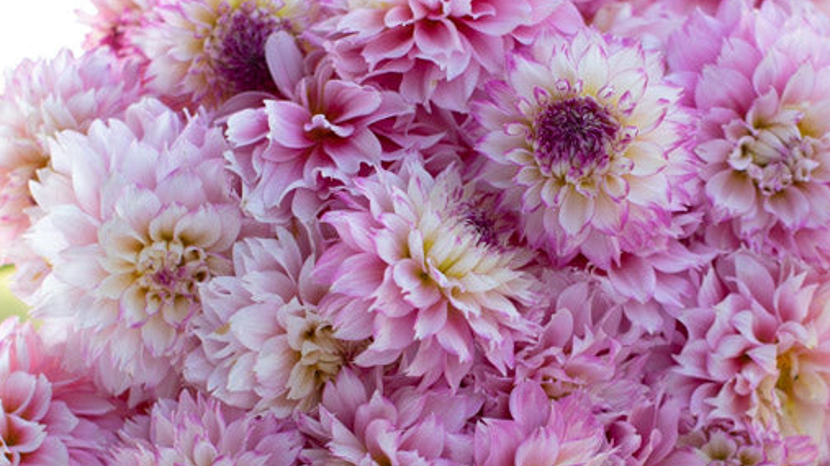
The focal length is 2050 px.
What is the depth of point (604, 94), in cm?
75.2
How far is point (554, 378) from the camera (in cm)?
75.6
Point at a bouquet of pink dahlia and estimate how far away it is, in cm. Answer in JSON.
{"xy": [475, 342], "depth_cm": 75.1}
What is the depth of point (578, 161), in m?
0.747
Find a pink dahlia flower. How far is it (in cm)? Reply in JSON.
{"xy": [131, 242], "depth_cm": 75.2}
